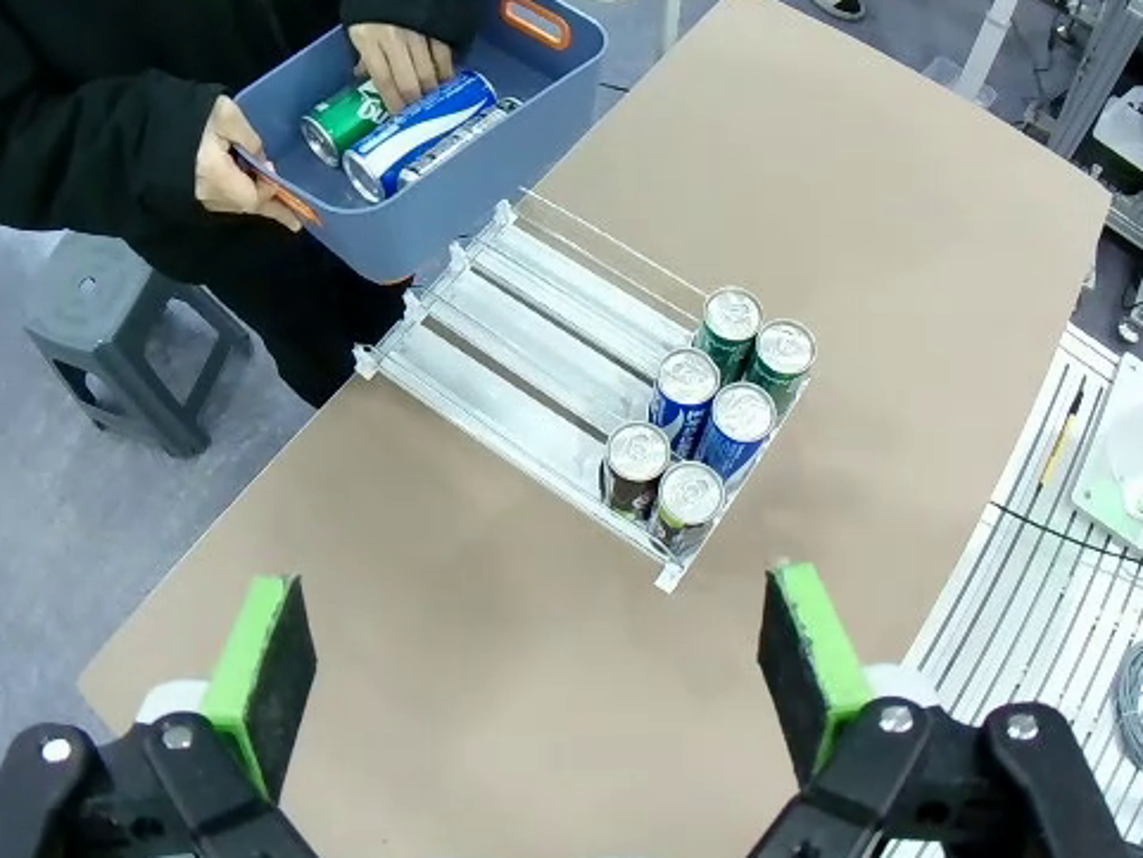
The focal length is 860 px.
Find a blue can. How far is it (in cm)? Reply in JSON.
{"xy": [374, 165], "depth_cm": 70.3}
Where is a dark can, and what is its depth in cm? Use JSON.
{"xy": [638, 455], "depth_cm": 67.1}
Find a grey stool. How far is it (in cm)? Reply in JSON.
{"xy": [98, 303], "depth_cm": 146.2}
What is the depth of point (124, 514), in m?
1.694
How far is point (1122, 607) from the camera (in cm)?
81.1
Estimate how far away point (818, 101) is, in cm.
101.5
